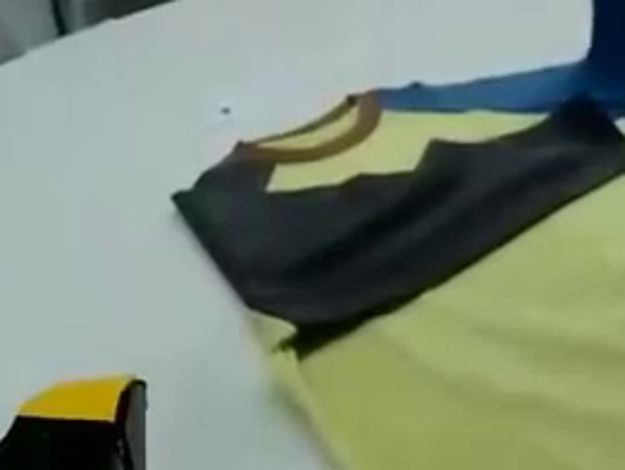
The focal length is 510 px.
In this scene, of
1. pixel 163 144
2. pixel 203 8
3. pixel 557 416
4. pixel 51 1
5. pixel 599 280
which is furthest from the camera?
pixel 51 1

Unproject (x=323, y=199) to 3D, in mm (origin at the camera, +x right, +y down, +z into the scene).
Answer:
(7, -24, 344)

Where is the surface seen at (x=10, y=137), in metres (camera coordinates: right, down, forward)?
(-0.363, -0.098, 0.516)

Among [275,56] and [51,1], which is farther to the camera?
[51,1]

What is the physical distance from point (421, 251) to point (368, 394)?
0.097 m

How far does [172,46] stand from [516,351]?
0.641m

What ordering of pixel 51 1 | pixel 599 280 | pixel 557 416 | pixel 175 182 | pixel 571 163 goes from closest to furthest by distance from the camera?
1. pixel 557 416
2. pixel 599 280
3. pixel 571 163
4. pixel 175 182
5. pixel 51 1

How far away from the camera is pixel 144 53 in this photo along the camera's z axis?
68.4 centimetres

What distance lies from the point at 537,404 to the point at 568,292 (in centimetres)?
7.7

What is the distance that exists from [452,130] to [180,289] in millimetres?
252

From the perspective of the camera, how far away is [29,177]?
0.432m

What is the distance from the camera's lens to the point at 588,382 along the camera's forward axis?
20.8 cm

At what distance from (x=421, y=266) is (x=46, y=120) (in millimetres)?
483

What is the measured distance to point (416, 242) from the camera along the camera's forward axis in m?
0.295

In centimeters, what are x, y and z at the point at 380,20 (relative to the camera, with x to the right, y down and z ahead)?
(9.3, -30.9, 67.9)

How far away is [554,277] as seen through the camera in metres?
0.263

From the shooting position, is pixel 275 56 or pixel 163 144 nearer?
pixel 163 144

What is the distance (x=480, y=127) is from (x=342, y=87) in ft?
0.537

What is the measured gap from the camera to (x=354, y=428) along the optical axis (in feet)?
0.707

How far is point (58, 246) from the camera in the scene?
346 mm

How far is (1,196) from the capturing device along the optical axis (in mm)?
412

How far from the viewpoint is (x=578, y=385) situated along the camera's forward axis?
209 mm

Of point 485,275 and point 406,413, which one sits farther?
point 485,275
